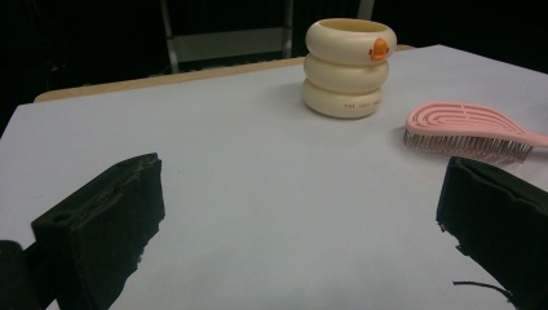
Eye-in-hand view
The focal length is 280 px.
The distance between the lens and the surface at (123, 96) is 15.1in.
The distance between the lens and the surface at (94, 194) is 2.5in.
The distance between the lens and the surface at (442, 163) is 10.8in.
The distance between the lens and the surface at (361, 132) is 12.6in.
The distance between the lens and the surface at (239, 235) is 7.8in.
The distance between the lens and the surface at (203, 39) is 65.6in.
